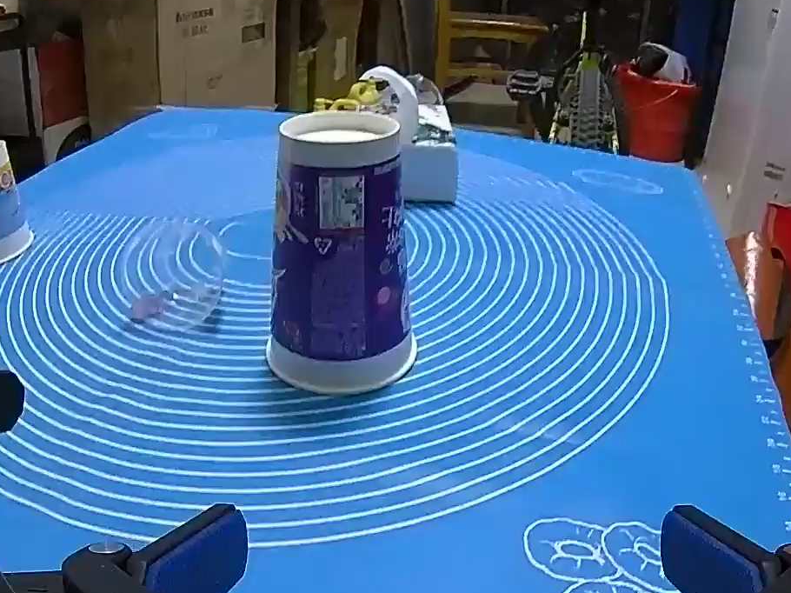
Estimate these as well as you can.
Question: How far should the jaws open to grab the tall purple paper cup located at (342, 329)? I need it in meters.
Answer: Just about 0.061 m.

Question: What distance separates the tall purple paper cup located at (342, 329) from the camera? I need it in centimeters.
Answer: About 29.8 cm.

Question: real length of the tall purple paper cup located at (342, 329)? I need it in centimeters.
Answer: Approximately 13.3 cm.

